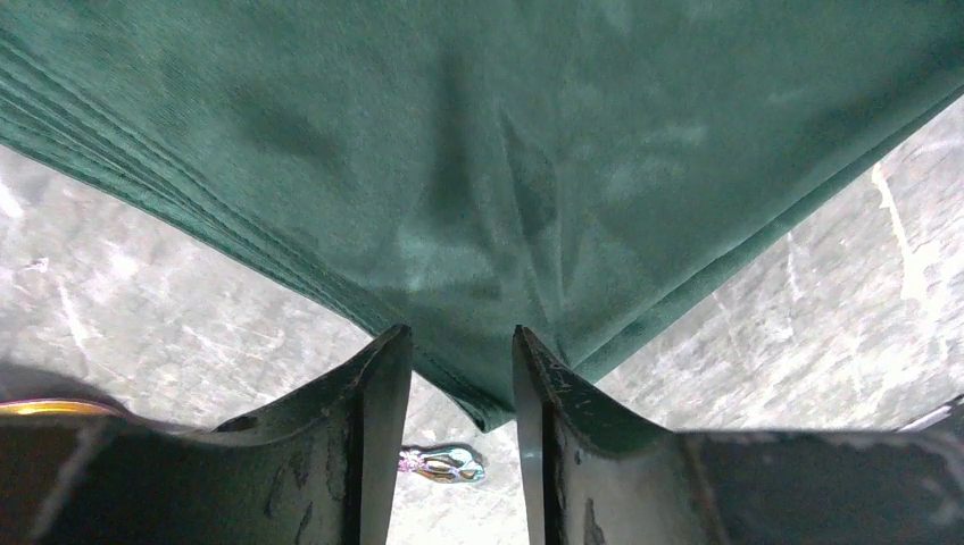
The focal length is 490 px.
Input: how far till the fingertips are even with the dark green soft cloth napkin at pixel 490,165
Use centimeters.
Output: 3.3
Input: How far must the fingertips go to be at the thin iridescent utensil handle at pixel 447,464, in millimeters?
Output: 96
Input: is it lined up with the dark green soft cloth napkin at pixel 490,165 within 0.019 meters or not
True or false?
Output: False
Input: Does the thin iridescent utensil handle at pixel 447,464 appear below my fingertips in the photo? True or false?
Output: True
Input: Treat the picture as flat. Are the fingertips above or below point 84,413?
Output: Above
